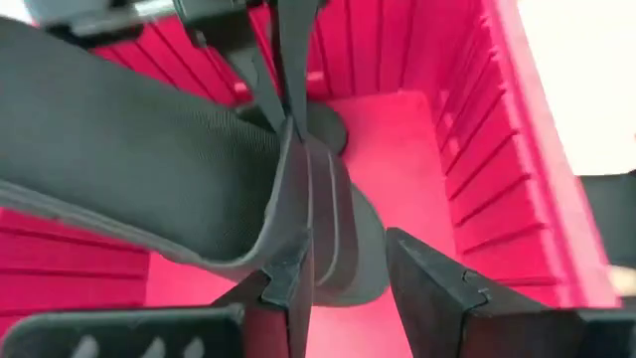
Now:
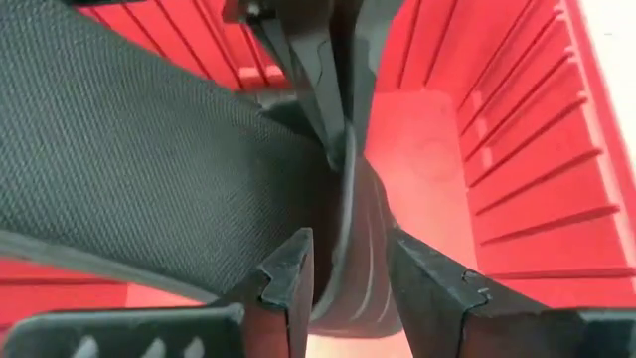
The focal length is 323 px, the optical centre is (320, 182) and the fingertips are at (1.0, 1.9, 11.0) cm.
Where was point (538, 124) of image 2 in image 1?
[481, 115]
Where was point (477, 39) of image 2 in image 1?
[434, 44]
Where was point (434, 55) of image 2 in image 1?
[404, 60]
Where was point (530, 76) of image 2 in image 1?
[474, 74]
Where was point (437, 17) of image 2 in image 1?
[398, 28]
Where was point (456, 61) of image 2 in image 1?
[422, 63]
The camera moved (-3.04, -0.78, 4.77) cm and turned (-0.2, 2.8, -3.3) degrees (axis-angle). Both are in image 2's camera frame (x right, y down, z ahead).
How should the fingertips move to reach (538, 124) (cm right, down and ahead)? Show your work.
Match in image 1: (481, 115)
Lens distortion: small
Corrected for the turn = (481, 115) rotated by (0.2, -2.8, 3.3) degrees = (465, 124)
Parallax in x = 465 - 538 = -73 px
Pixels from centre = 465 - 320 = 145 px
Depth = (focal length * move right - pixels from centre * move ahead) / parallax = (323 * (-3.04) - 145 * 4.77) / (-73) = (-981.92 - 691.65) / (-73) = -1673.57 / (-73) = 22.9 cm
Right of the camera ~ 15.6 cm
Down from the camera ~ -4.2 cm
Offset = (right, down, depth) - fingertips = (15.6, -4.2, 22.9) - (1.0, 1.9, 11.0) = (14.6, -6.1, 11.9) cm
Would the fingertips close on that exact spot? no
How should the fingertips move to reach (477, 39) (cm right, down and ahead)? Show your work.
Match in image 1: (434, 44)
Lens distortion: small
Corrected for the turn = (434, 44) rotated by (0.2, -2.8, 3.3) degrees = (424, 51)
Parallax in x = 424 - 477 = -53 px
Pixels from centre = 424 - 320 = 104 px
Depth = (focal length * move right - pixels from centre * move ahead) / parallax = (323 * (-3.04) - 104 * 4.77) / (-53) = (-981.92 - 496.08) / (-53) = -1478 / (-53) = 27.9 cm
Right of the camera ~ 13.7 cm
Down from the camera ~ -12.6 cm
Offset = (right, down, depth) - fingertips = (13.7, -12.6, 27.9) - (1.0, 1.9, 11.0) = (12.7, -14.5, 16.9) cm
Would the fingertips close on that exact spot? no
